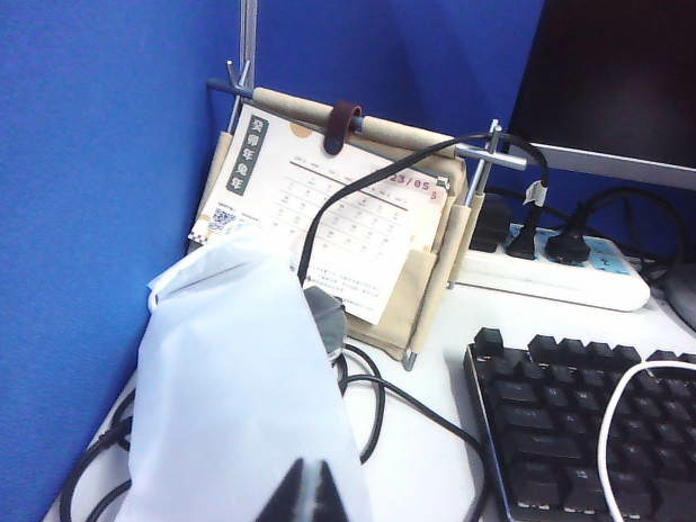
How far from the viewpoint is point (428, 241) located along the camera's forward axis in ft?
1.163

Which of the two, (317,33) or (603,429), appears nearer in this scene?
(603,429)

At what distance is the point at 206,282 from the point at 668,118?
0.346 meters

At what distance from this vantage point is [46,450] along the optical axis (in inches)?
9.28

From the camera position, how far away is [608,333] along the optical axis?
43.3cm

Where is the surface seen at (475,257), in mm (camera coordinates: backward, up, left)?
(-463, 4, -117)

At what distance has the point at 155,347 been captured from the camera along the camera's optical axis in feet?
0.903

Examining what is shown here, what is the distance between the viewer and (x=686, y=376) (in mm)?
335

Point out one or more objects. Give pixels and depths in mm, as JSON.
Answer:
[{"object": "white bag", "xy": [239, 387], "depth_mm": 242}, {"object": "desk calendar", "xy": [345, 224], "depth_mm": 368}]

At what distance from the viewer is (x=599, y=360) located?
0.338m

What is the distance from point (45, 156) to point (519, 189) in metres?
0.436

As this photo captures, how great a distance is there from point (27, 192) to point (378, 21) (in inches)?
14.96

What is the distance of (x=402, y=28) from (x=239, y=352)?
36.4 centimetres

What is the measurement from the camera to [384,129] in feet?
1.175

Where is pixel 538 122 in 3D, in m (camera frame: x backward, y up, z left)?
(-0.375, 0.102, -0.140)

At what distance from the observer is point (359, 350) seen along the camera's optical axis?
356 mm

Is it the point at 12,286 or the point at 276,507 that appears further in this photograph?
the point at 12,286

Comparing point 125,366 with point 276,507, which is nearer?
point 276,507
